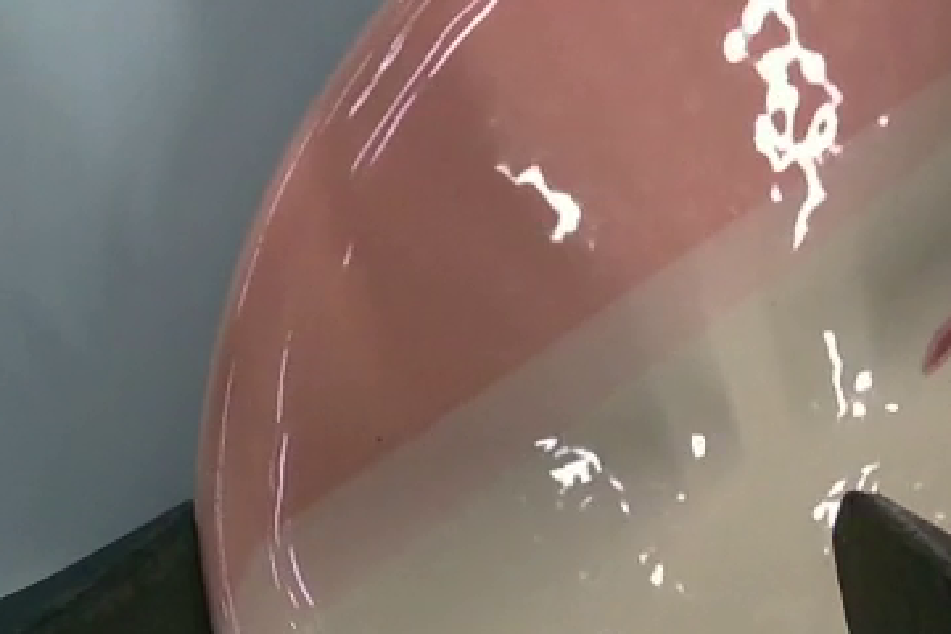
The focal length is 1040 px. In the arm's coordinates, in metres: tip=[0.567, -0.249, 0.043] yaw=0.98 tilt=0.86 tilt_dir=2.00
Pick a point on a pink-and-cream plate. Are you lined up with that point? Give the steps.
Pink-and-cream plate: at (838, 125)
Where the gripper would land if lowered straight down: (516, 514)
Gap right in the image ≈ 0.050 m
Gap up in the image ≈ 0.056 m
Image right, in the arm's axes = (cos(yaw), sin(yaw)) = (cos(0.98), sin(0.98)) = (0.557, 0.830)
Image up, in the arm's axes = (-sin(yaw), cos(yaw)) = (-0.830, 0.557)
Move = gap right * image right + gap up * image up = 0.050 * (0.557, 0.830) + 0.056 * (-0.830, 0.557) = (-0.019, 0.073) m
New position = tip + move = (0.567, -0.249) + (-0.019, 0.073) = (0.548, -0.176) m
Length of the move = sqrt((-0.019)^2 + 0.073^2) = 0.075 m
Lined up (within 0.02 m)? 0.075 >= 0.02, so no
